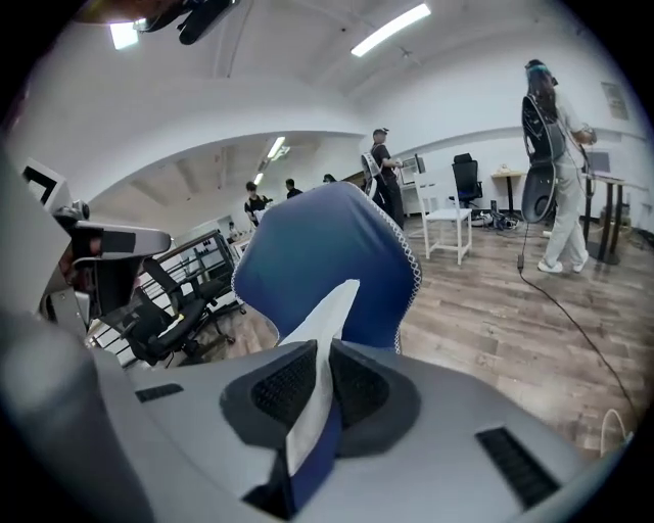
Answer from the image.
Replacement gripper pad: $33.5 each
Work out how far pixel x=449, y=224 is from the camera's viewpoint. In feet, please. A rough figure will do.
7 feet or so.
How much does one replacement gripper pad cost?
$33.5
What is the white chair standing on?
The white chair is standing on the wood-look floor.
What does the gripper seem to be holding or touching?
It seems to be holding a piece of blue fabric with a pale edge or strip.
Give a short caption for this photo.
Gripper with blue fabric in a white-walled room
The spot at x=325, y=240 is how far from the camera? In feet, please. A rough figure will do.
Approximately 1 foot.
